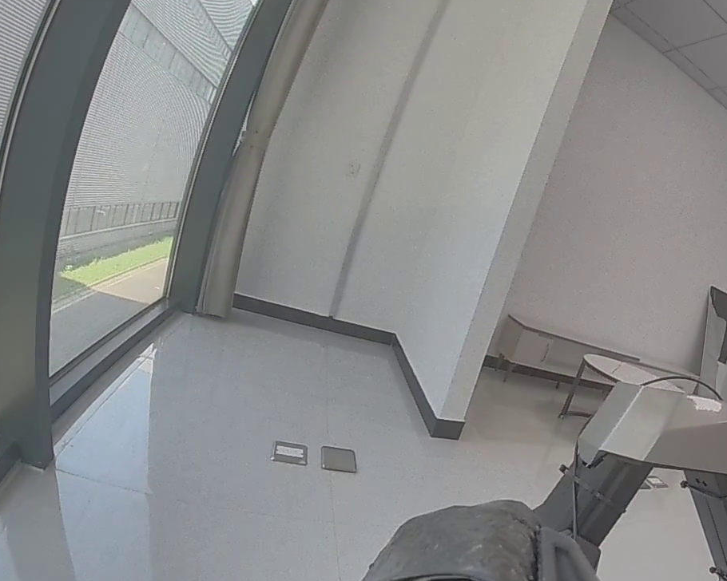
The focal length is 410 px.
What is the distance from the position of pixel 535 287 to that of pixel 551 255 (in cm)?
26.7

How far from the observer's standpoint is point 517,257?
5.149 feet

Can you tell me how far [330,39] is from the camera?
7.809 feet

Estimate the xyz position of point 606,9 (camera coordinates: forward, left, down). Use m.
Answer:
(1.391, -0.938, -1.276)

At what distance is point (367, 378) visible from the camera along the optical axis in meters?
2.182

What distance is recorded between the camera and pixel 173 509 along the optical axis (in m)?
0.991

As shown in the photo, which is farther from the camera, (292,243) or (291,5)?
(292,243)

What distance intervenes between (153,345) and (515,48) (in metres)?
2.348

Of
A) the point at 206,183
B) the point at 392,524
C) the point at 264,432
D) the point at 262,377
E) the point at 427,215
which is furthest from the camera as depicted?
the point at 427,215

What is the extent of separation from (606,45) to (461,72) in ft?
4.263

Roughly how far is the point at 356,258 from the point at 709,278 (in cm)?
314.6

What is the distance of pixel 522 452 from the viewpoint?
5.592 ft

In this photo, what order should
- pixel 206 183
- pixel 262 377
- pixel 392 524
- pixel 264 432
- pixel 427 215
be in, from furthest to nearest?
pixel 427 215
pixel 206 183
pixel 262 377
pixel 264 432
pixel 392 524

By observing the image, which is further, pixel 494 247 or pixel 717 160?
pixel 717 160

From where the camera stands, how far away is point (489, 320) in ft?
5.297

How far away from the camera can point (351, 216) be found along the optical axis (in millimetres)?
2640

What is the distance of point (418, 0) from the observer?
235.7cm

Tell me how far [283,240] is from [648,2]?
2.989 meters

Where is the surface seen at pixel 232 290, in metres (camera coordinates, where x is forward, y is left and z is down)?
(2.450, 0.748, -0.007)

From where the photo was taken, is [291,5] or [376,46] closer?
[291,5]

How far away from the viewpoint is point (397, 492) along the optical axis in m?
1.271

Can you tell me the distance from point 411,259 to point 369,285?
0.314 m

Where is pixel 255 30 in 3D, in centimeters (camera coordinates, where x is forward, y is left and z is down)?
(208.9, 65.4, -134.8)
